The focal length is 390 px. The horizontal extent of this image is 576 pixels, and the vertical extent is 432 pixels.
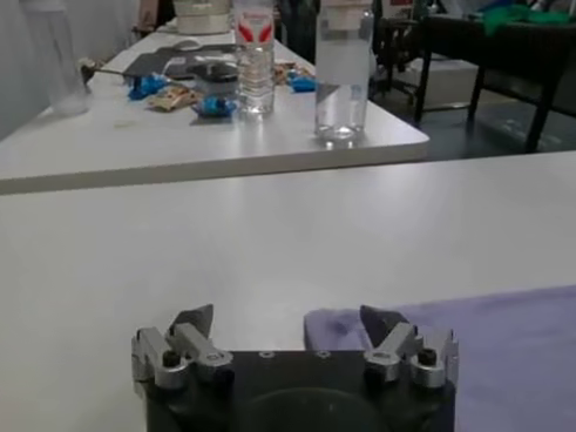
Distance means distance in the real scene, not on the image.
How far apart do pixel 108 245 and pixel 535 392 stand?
297 millimetres

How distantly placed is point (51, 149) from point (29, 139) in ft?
0.231

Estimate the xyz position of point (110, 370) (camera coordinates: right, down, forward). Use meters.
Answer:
(-0.097, 0.085, 0.204)

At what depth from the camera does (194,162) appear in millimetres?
457

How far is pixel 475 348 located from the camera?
222 mm

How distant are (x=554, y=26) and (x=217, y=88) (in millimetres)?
1910

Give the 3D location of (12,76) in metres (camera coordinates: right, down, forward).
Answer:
(-1.409, -0.710, 1.876)

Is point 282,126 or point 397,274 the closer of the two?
point 397,274

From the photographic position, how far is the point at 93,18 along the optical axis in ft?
9.926

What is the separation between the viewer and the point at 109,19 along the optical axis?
11.329ft

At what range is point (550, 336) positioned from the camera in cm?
23.0

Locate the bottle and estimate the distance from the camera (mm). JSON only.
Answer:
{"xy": [253, 56], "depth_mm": 570}

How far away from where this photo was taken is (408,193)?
383mm

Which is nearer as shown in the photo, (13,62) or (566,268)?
(566,268)

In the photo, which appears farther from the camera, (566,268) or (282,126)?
(282,126)

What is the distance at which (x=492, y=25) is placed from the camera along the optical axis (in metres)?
2.126

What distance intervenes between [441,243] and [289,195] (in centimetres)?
14.4

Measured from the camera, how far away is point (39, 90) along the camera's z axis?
6.967 feet
